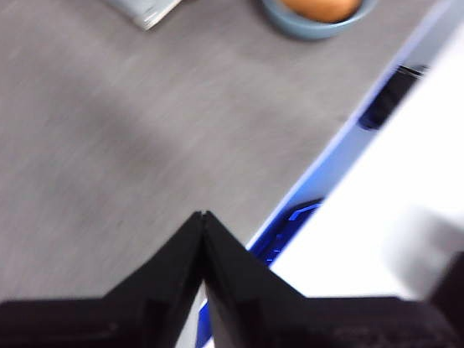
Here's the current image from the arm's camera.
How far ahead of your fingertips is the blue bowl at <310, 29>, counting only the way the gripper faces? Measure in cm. Close to 33.3 cm.
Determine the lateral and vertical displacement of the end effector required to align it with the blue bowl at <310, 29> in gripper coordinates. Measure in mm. You'd move 118 mm right and 45 mm up.
